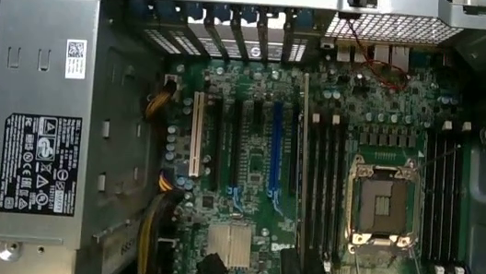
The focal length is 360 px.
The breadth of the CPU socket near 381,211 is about 7.8 centimetres.
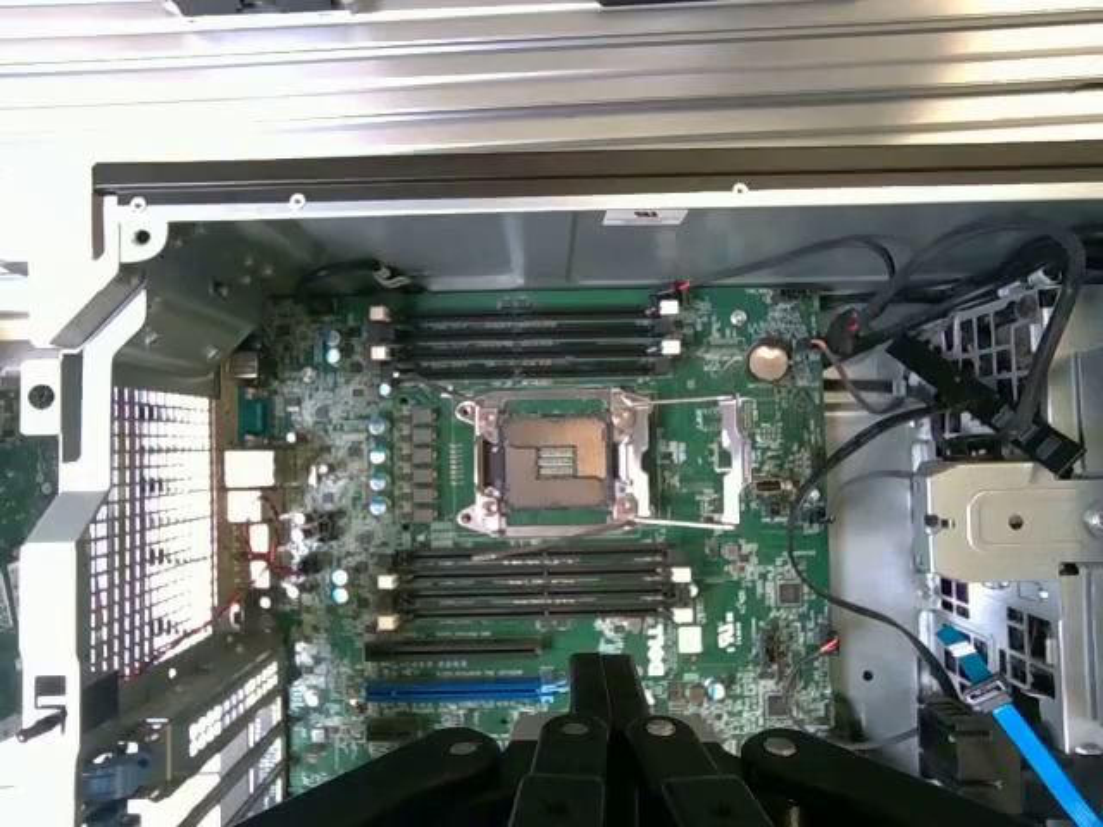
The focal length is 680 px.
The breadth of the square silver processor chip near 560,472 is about 8.7 centimetres.
